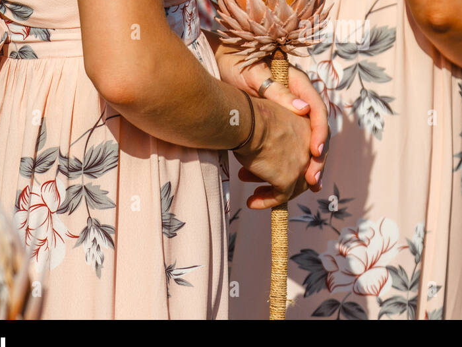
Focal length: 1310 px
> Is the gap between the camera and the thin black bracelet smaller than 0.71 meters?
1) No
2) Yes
1
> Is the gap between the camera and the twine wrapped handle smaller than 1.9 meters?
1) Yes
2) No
1
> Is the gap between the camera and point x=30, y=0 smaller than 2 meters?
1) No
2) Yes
2
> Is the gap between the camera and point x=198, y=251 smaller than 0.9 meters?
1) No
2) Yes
1
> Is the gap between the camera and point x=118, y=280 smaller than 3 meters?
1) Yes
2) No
1
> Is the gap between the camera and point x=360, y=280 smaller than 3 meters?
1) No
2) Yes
2
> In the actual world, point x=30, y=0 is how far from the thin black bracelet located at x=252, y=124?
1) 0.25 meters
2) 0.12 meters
1
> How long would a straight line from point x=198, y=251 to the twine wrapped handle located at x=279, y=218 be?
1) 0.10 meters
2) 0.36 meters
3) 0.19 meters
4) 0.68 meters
1
